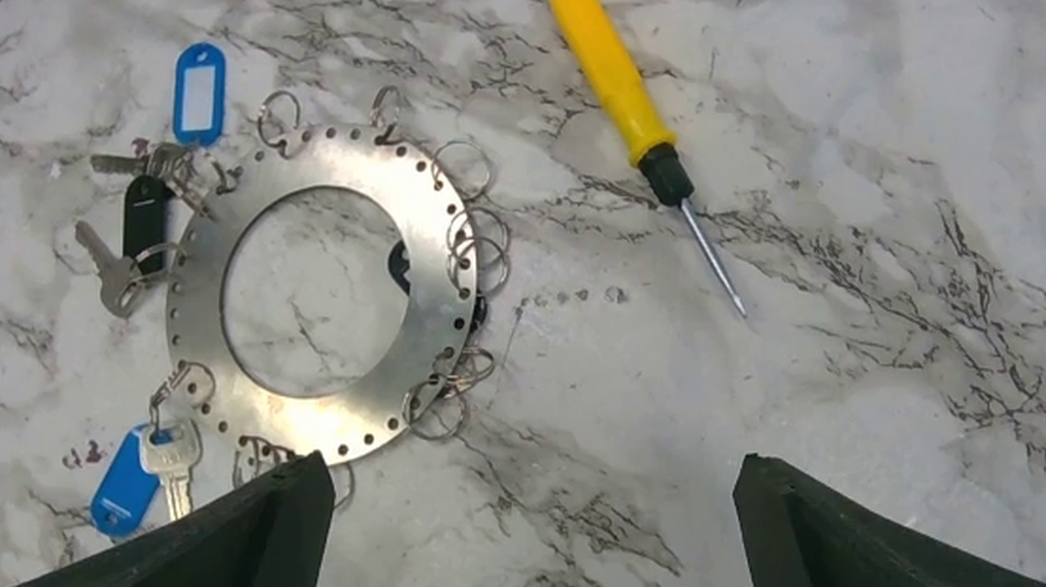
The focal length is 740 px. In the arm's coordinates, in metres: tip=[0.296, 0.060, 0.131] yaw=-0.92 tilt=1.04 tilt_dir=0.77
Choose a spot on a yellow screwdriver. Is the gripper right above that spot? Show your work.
Yellow screwdriver: pixel (588, 31)
Going straight down, the gripper lands at: (611, 488)
Gap right in the picture ≈ -0.001 m
Gap up in the picture ≈ 0.165 m
Picture right, in the arm's axes = (cos(yaw), sin(yaw)) = (cos(-0.92), sin(-0.92)) = (0.606, -0.796)
Picture up, in the arm's axes = (-sin(yaw), cos(yaw)) = (0.796, 0.606)
Move = gap right × picture right + gap up × picture up = -0.001 × (0.606, -0.796) + 0.165 × (0.796, 0.606) = (0.131, 0.101) m
New position = tip + move = (0.296, 0.060) + (0.131, 0.101) = (0.427, 0.161) m
Length of the move = √(0.131² + 0.101²) = 0.165 m
Lined up (within 0.02 m)? 0.165 ≥ 0.02, so no
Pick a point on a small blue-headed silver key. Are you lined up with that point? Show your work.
Small blue-headed silver key: pixel (127, 489)
Going straight down, the gripper lands at: (611, 488)
Gap right in the picture ≈ -0.202 m
Gap up in the picture ≈ 0.003 m
Picture right, in the arm's axes = (cos(yaw), sin(yaw)) = (cos(-0.92), sin(-0.92)) = (0.606, -0.796)
Picture up, in the arm's axes = (-sin(yaw), cos(yaw)) = (0.796, 0.606)
Move = gap right × picture right + gap up × picture up = -0.202 × (0.606, -0.796) + 0.003 × (0.796, 0.606) = (-0.120, 0.163) m
New position = tip + move = (0.296, 0.060) + (-0.120, 0.163) = (0.176, 0.223) m
Length of the move = √((-0.120)² + 0.163²) = 0.202 m
Lined up (within 0.02 m)? 0.202 ≥ 0.02, so no
